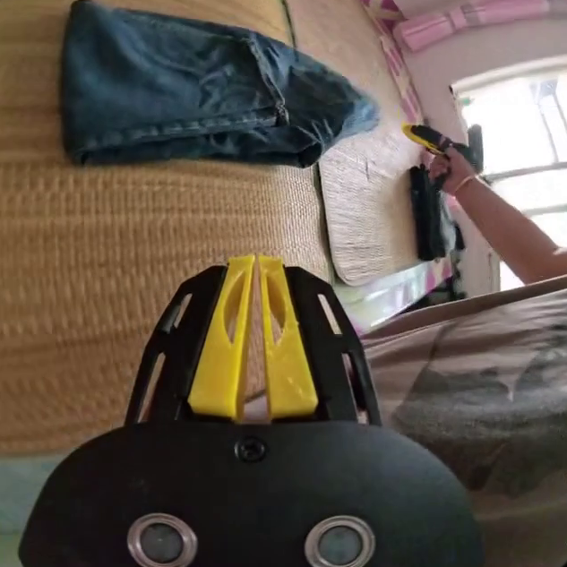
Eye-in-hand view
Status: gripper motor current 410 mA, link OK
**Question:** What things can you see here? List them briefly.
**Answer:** Blue jeans, woven mat, two grippers, person's arm, dark folded clothing, window

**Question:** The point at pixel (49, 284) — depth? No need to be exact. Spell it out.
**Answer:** two hundred thirty millimetres

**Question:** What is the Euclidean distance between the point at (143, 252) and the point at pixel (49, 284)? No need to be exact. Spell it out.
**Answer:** one hundred thirty-eight millimetres

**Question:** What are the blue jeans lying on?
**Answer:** The blue jeans are lying on a woven straw-coloured mat.

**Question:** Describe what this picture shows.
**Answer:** A black and yellow gripper is held over a woven mat with folded blue jeans on it, while a person at the right holds another similar gripper near a bright window.

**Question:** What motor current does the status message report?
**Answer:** The reported gripper motor current is 410 mA.

